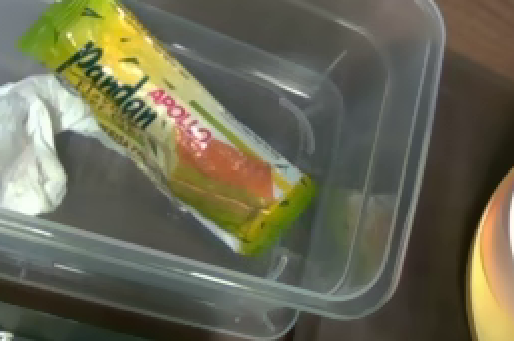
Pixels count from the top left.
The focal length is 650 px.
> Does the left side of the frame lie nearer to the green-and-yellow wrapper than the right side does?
yes
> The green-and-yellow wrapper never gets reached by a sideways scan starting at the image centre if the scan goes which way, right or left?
right
